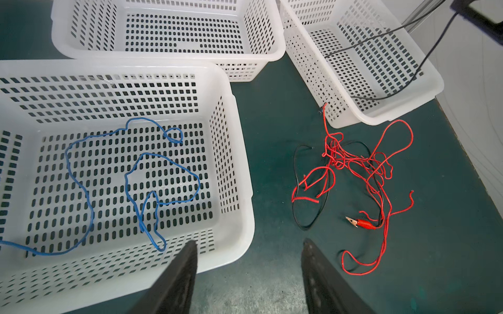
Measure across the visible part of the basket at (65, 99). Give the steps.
True size ~ 26.4 cm
Edges: (127, 59), (127, 293)
Apparent size = 293 - 59 = 234 px
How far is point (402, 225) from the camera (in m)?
0.365
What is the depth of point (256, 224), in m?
0.311
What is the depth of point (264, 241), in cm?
30.5
